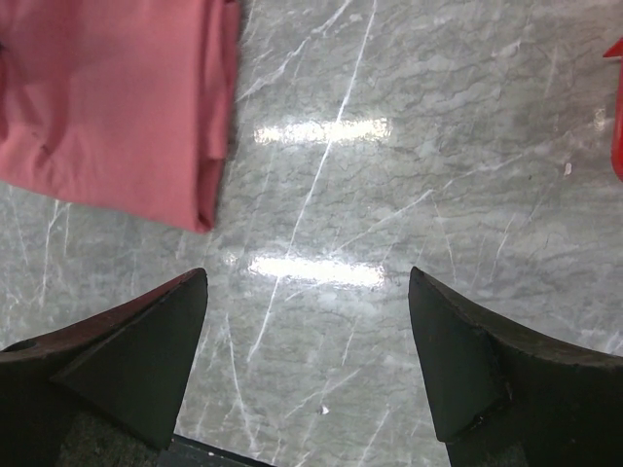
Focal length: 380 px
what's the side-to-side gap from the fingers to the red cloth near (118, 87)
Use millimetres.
My estimate is 174mm to the left.
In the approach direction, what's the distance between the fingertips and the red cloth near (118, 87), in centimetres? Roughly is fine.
23cm or so.
